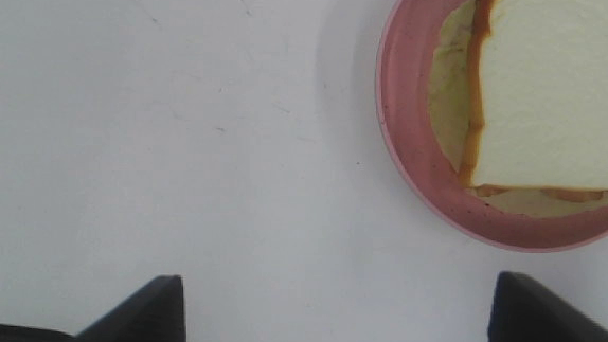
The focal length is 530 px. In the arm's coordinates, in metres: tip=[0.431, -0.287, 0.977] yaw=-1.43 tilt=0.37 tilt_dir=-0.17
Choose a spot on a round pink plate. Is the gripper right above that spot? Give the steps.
Round pink plate: pixel (408, 101)
Spot straight below the gripper: (288, 219)
Gap right in the image ≈ 0.080 m
Gap up in the image ≈ 0.079 m
Image right, in the arm's axes = (cos(yaw), sin(yaw)) = (cos(-1.43), sin(-1.43)) = (0.140, -0.990)
Image up, in the arm's axes = (-sin(yaw), cos(yaw)) = (0.990, 0.140)
Move = gap right * image right + gap up * image up = 0.080 * (0.140, -0.990) + 0.079 * (0.990, 0.140) = (0.089, -0.068) m
Goal = tip + move = (0.431, -0.287) + (0.089, -0.068) = (0.520, -0.355) m
Length of the move = sqrt(0.089^2 + (-0.068)^2) = 0.112 m
Lined up (within 0.02 m)? 0.112 >= 0.02, so no
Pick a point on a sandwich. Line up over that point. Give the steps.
Sandwich: pixel (554, 84)
Spot straight below the gripper: (288, 219)
Gap right in the image ≈ 0.162 m
Gap up in the image ≈ 0.086 m
Image right, in the arm's axes = (cos(yaw), sin(yaw)) = (cos(-1.43), sin(-1.43)) = (0.140, -0.990)
Image up, in the arm's axes = (-sin(yaw), cos(yaw)) = (0.990, 0.140)
Move = gap right * image right + gap up * image up = 0.162 * (0.140, -0.990) + 0.086 * (0.990, 0.140) = (0.108, -0.148) m
Goal = tip + move = (0.431, -0.287) + (0.108, -0.148) = (0.539, -0.435) m
Length of the move = sqrt(0.108^2 + (-0.148)^2) = 0.183 m
Lined up to begin with (within 0.02 m)? 0.183 >= 0.02, so no
